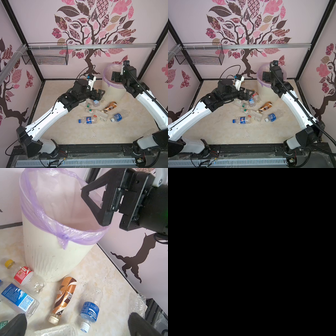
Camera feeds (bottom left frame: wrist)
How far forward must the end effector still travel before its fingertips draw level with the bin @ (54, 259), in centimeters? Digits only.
21.7
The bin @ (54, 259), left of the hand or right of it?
left
